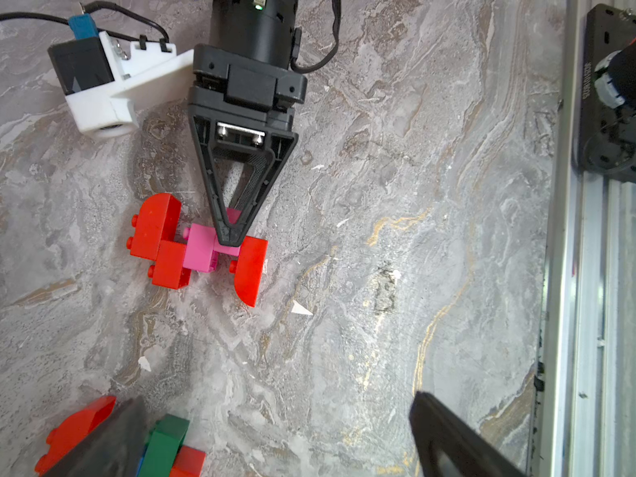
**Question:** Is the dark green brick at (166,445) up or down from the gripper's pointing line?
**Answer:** Down.

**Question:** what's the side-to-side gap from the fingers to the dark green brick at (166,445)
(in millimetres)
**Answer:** 74 millimetres left.

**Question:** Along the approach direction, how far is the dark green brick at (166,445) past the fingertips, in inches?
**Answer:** Roughly 1.8 inches.

